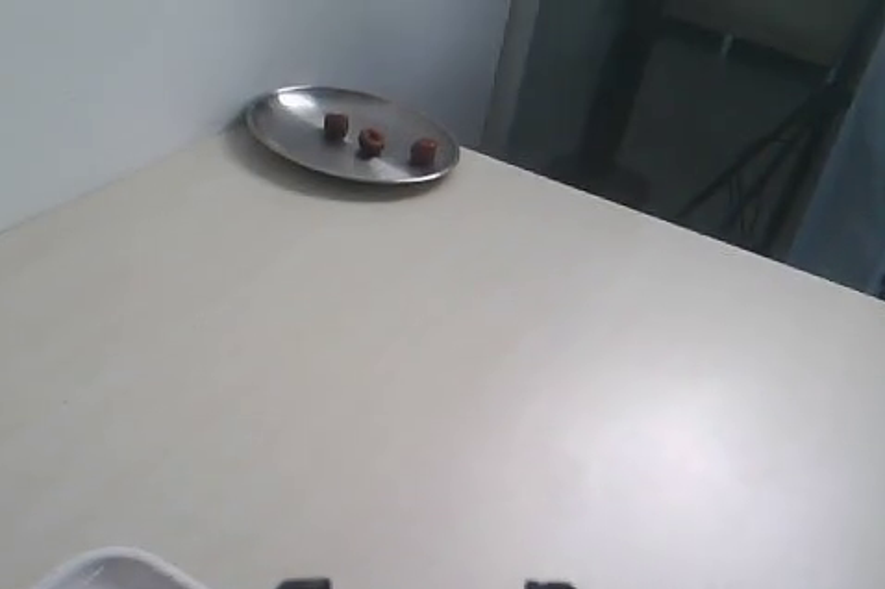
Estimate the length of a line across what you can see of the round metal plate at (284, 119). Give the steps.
Actual span ≈ 21.0 cm
Edges: (246, 109), (457, 162)
Span in the image = √((457 - 246)² + (162 - 109)²) = 218 px
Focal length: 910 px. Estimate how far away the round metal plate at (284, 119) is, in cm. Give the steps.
Depth = focal length · actual span / span in the image = 910 · 21.0 / 218 = 87.7 cm
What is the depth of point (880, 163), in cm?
166.7
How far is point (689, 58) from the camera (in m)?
2.455
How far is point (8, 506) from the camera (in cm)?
46.2
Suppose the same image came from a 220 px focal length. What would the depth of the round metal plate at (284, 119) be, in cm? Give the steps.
Depth = focal length · actual span / span in the image = 220 · 21.0 / 218 = 21.2 cm
